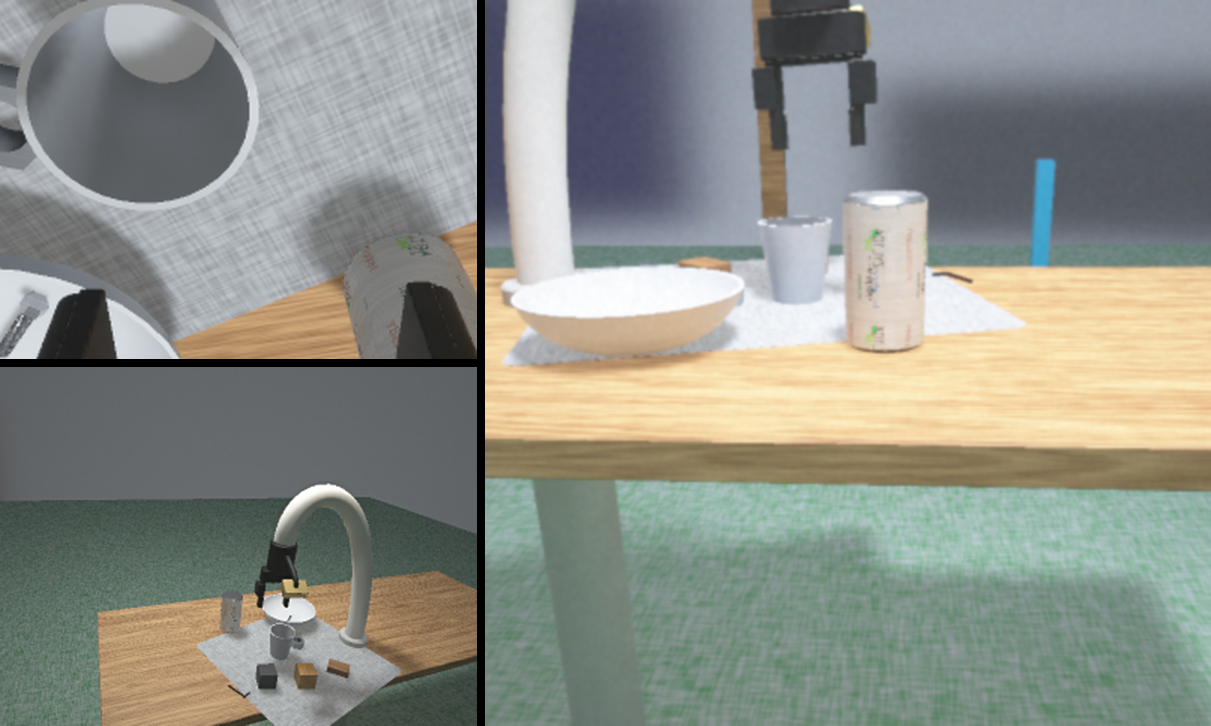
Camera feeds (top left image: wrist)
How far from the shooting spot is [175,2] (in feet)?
0.569

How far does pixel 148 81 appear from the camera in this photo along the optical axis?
26.8 centimetres

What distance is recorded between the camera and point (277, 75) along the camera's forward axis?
0.273 metres

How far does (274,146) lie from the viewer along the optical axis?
11.51 inches

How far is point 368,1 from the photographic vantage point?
0.255 meters

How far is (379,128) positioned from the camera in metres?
0.288

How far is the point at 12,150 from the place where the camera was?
0.879 ft

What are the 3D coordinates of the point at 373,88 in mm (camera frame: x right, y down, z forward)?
(63, -42, 277)

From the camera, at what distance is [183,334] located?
1.174ft

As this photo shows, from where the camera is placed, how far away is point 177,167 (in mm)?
223

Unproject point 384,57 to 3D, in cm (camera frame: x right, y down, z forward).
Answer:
(6.6, -5.5, 26.9)
